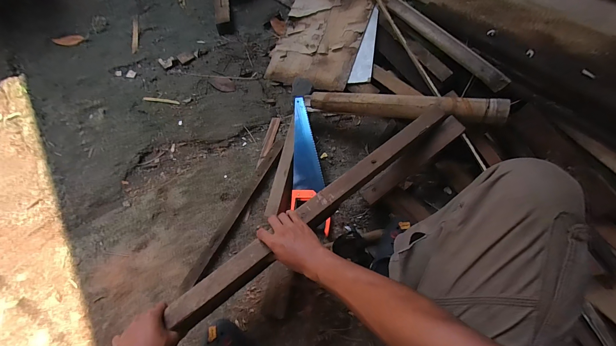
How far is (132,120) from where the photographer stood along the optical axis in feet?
3.43

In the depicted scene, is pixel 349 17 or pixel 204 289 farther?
pixel 349 17

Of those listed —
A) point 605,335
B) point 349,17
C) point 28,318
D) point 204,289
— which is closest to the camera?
point 204,289

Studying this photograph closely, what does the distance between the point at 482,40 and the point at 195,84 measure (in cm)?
98.3

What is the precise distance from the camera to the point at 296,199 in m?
0.83

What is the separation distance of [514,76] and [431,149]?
0.31m

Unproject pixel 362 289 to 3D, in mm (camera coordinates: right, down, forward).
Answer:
(71, 152, 371)

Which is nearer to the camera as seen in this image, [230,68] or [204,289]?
[204,289]

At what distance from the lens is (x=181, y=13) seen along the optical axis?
131.8 cm

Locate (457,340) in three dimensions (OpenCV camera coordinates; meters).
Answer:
(0.141, 0.158, 0.268)

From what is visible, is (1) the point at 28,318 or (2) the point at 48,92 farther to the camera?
(2) the point at 48,92

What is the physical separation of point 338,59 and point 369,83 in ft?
0.50

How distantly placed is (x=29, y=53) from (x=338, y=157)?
1418 mm

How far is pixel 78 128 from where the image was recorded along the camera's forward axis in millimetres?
1018

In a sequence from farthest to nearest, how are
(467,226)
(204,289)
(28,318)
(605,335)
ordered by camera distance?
(28,318) → (605,335) → (204,289) → (467,226)

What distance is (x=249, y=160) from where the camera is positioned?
0.94m

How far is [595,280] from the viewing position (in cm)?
68.3

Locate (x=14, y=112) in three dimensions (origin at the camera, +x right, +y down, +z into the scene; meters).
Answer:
(-1.104, -0.230, 1.070)

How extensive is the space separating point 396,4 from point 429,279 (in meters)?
0.89

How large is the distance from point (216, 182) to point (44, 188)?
0.56 m

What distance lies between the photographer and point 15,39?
1289 mm

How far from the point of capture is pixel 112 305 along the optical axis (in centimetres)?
74.2

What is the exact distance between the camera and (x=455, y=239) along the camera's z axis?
380mm
